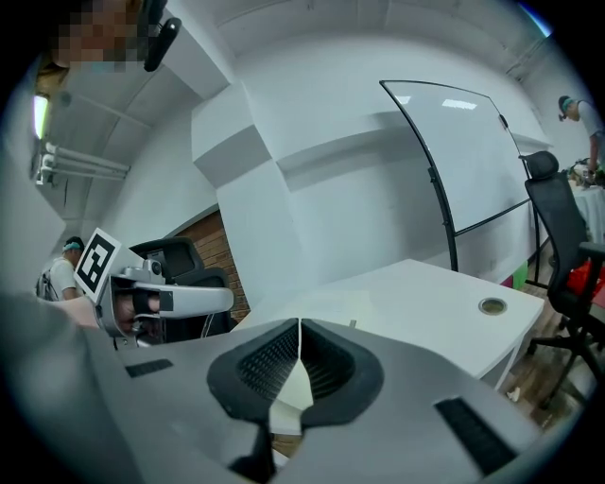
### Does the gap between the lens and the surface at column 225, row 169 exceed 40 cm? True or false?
True

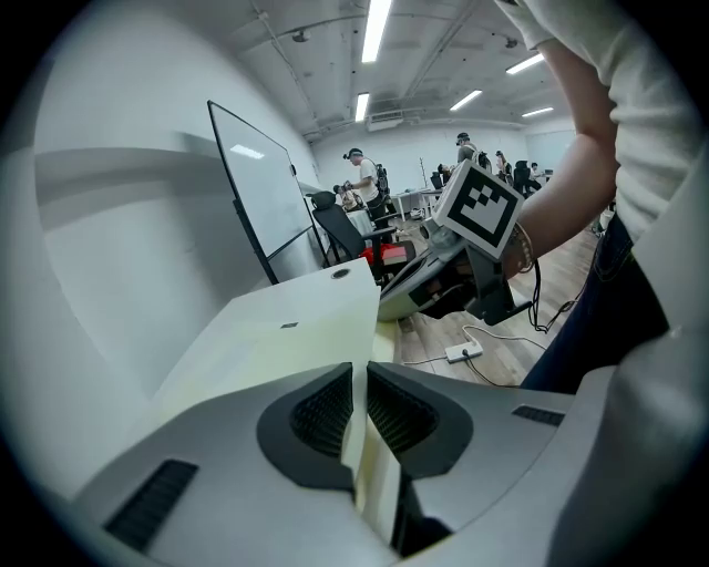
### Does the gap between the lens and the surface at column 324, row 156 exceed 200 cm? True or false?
True

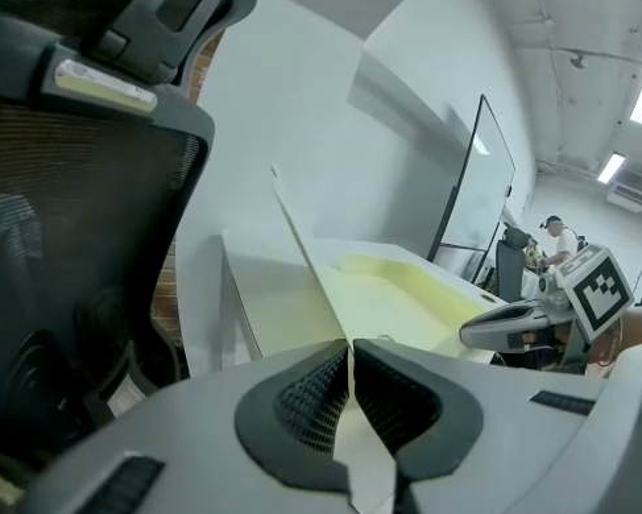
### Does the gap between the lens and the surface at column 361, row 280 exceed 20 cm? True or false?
True

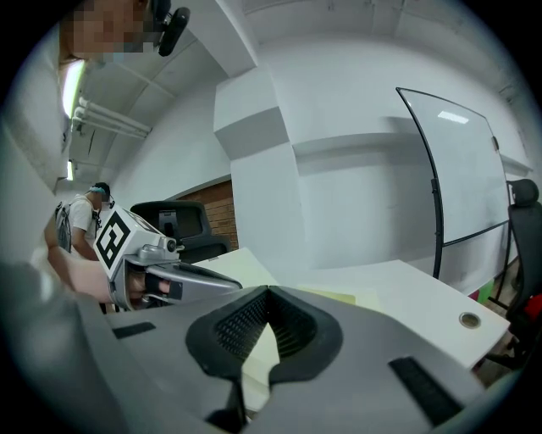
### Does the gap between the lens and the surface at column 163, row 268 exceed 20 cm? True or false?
False

